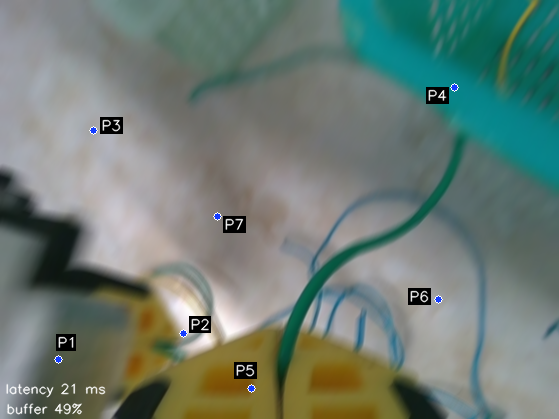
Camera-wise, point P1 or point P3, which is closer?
point P1
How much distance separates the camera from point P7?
roughly 9.8 inches
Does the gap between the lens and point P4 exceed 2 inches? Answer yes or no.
yes
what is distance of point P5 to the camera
roughly 2.5 inches
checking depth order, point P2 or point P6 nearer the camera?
point P6
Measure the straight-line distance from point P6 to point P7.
roughly 6.0 inches
